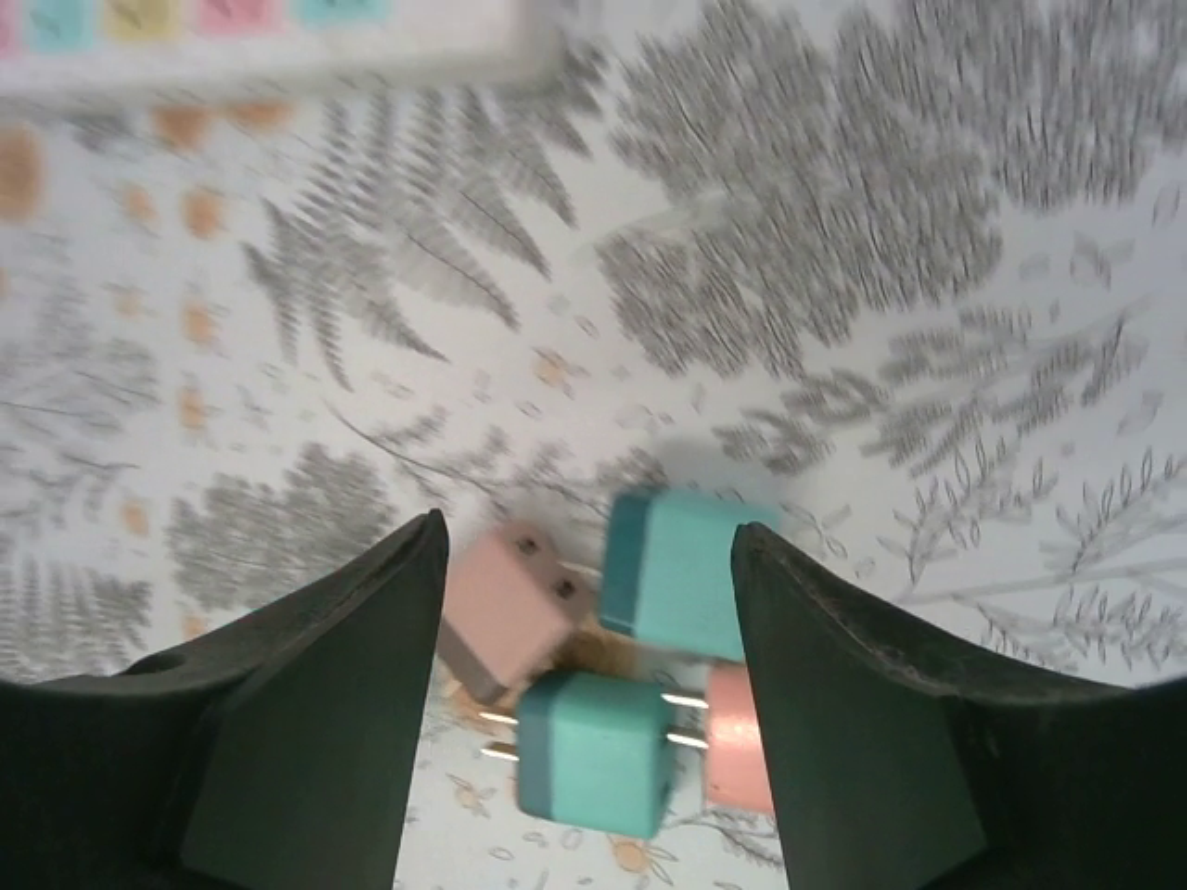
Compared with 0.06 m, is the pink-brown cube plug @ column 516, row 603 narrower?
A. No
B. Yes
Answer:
B.
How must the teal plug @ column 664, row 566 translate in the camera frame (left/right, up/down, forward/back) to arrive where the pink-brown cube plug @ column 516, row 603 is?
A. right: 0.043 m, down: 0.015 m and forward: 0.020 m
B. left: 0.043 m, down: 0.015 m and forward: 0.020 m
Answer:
B.
